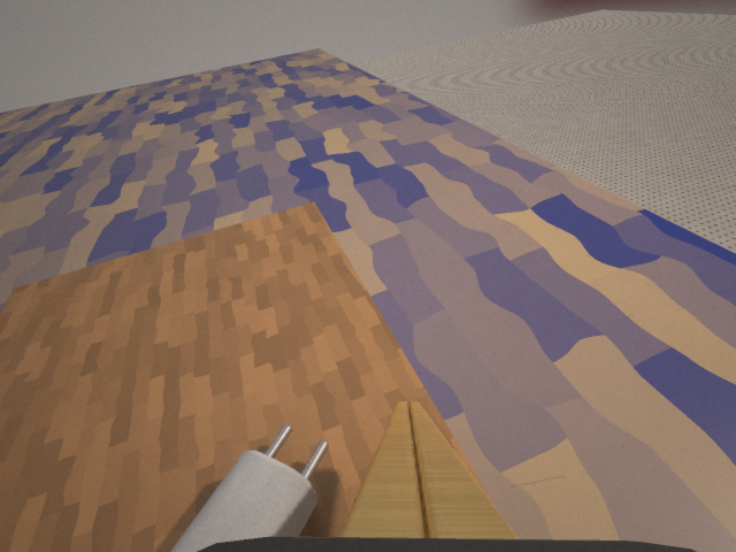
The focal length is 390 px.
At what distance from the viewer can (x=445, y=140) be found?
0.45 meters

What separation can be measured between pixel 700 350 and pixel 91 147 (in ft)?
2.57

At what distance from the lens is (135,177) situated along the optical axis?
488 mm

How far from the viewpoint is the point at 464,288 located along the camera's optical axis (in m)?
0.25

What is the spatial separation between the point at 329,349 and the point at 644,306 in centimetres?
17.7

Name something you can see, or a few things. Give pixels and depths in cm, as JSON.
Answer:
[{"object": "plug", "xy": [255, 499], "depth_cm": 13.6}]

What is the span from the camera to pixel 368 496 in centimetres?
9.6

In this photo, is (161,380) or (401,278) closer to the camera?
(161,380)

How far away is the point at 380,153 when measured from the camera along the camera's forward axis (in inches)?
17.44

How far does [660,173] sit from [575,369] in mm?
1759

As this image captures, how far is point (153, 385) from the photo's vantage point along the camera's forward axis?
218mm

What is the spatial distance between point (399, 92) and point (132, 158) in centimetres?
41.7

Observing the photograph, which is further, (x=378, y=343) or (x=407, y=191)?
(x=407, y=191)

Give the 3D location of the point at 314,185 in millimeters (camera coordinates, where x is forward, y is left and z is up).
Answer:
(398, 55, 92)

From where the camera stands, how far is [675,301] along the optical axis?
0.21 metres

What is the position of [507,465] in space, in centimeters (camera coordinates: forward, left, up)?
(16.0, -5.7, -7.8)

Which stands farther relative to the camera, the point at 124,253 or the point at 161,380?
the point at 124,253

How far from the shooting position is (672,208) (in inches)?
52.49
